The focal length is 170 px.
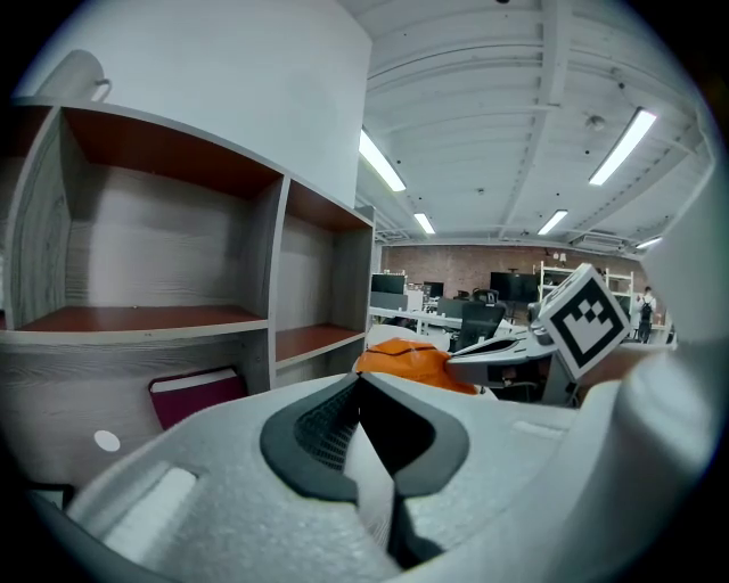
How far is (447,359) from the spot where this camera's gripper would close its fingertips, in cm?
13.9

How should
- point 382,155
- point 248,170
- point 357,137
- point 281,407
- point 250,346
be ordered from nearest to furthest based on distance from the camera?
point 281,407, point 248,170, point 250,346, point 357,137, point 382,155

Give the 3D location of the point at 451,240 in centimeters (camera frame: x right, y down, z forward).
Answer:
(251.3, -135.7, 441.7)

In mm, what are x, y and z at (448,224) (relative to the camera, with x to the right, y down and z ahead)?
(2239, -1672, 4049)

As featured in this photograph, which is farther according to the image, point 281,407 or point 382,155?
point 382,155

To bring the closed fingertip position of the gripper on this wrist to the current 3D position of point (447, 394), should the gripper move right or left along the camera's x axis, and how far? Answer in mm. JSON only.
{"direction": "right", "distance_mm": 36}

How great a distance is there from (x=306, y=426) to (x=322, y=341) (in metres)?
0.28

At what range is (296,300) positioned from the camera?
1.304ft

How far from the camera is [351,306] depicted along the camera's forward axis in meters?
0.45

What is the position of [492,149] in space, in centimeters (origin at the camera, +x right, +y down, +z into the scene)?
(162.8, -174.2, 147.7)

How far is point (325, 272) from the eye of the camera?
0.47 meters

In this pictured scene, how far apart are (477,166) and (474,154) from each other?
11.19 inches

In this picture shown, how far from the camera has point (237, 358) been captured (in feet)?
0.90

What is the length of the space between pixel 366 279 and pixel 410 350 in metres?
0.24

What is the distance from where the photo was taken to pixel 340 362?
1.526 feet

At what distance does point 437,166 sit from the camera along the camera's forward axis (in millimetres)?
2078

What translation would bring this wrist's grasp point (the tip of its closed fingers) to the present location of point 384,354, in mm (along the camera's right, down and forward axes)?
(21, 33, 105)

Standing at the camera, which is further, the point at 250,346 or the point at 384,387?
the point at 250,346

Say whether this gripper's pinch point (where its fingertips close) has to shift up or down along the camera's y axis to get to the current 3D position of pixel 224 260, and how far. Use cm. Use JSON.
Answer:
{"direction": "up", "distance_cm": 10.4}

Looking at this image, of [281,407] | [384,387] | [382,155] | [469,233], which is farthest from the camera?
[469,233]

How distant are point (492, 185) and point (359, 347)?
3.33 meters

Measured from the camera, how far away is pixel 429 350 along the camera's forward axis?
0.21 meters

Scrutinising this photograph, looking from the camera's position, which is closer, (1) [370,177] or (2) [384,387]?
(2) [384,387]

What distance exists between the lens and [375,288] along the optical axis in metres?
2.76

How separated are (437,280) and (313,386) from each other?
507.0 cm

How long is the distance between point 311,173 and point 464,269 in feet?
16.32

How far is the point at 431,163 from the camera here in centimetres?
202.8
